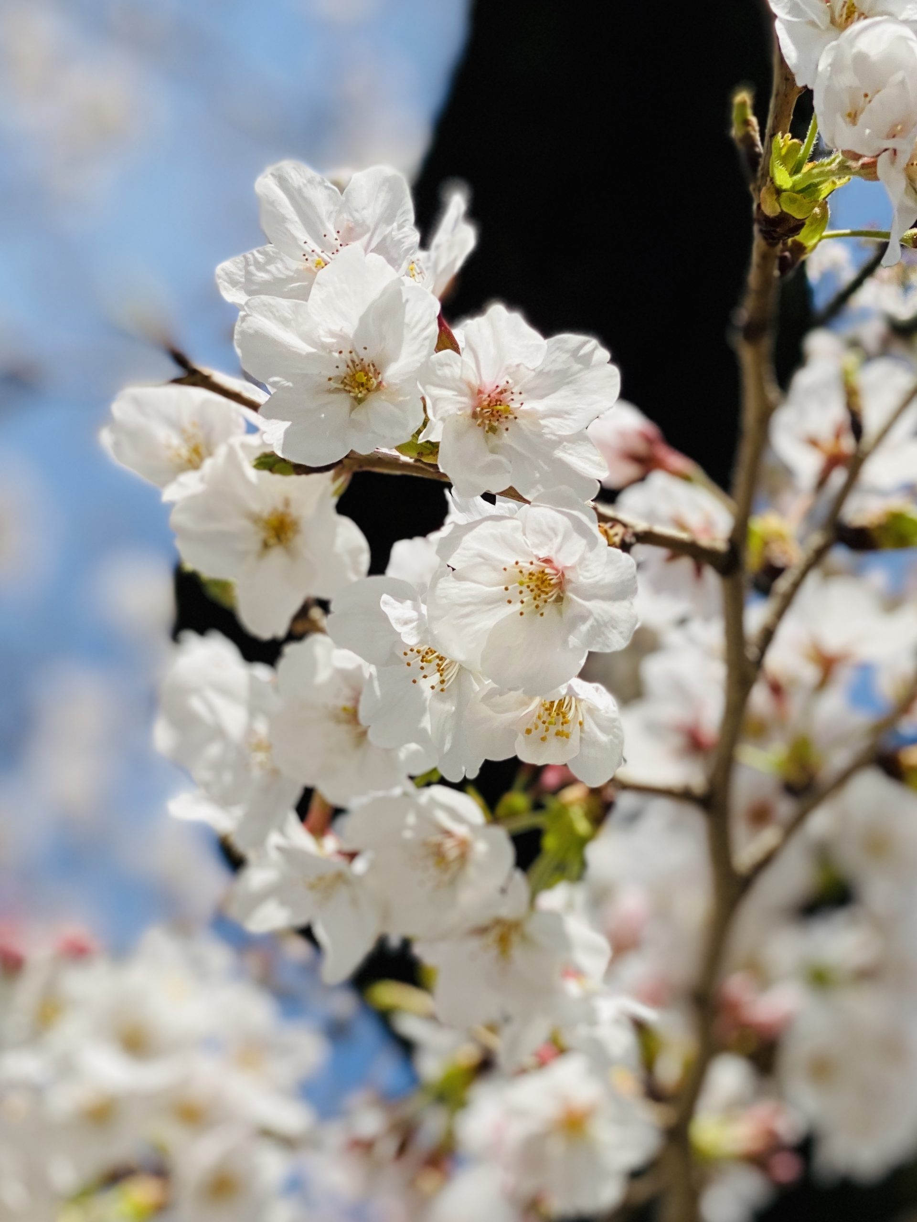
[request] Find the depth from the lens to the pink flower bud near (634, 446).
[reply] approx. 34.2 cm
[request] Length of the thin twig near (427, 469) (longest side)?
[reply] approx. 9.7 cm
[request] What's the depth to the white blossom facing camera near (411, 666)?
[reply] approx. 24.9 cm
